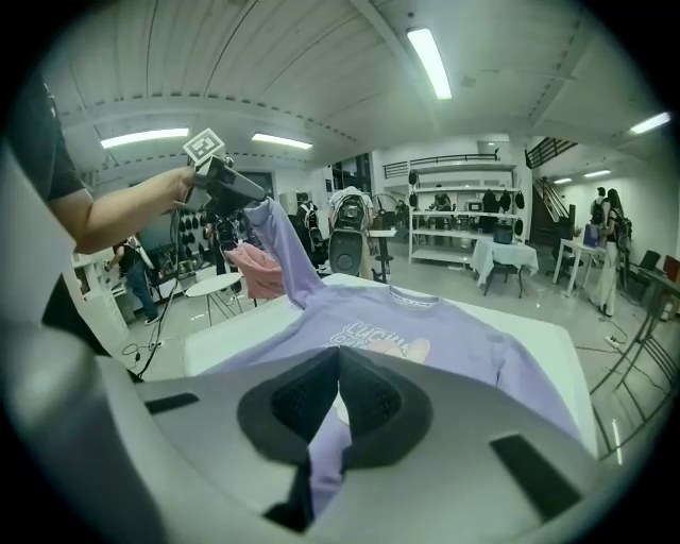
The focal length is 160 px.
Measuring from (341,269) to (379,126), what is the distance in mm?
3134

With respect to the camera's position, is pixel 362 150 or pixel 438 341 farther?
pixel 362 150

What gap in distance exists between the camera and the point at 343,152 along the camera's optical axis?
3.711 meters

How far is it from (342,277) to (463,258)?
293.3 cm

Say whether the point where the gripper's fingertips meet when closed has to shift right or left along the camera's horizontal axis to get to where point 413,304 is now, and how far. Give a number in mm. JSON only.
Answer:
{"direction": "right", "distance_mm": 202}

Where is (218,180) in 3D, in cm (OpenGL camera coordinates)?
(-22.9, 17.1, -23.9)

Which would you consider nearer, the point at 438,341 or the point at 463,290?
the point at 438,341

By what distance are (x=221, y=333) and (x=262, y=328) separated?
0.408 feet

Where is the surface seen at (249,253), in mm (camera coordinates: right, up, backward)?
(-1134, 207, -1874)

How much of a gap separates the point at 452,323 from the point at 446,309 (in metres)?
0.043

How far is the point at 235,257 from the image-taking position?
144.3cm

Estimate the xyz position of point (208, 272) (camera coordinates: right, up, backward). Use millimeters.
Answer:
(-2777, -60, -2882)

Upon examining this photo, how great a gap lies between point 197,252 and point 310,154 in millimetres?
3816

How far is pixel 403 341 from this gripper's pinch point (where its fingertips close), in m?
0.235

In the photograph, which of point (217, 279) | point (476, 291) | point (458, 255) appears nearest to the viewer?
point (217, 279)

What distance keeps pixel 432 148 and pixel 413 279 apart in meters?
8.104

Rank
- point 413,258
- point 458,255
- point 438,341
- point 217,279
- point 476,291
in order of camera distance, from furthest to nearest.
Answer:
point 413,258
point 458,255
point 476,291
point 217,279
point 438,341

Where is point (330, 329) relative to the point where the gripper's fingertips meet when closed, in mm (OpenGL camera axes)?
(-10, -83, -243)

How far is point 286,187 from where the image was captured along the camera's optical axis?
423.8 cm

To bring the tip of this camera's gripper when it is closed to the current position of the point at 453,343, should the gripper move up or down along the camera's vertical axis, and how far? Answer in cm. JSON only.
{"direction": "down", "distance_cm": 8.5}

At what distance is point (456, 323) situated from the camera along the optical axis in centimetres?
28.9

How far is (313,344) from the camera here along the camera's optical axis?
12.23 inches

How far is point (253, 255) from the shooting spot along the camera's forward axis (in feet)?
6.263

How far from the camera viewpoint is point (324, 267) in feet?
8.184

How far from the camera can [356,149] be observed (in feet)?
11.554

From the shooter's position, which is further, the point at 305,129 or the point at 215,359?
the point at 305,129

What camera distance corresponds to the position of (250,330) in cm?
37.0
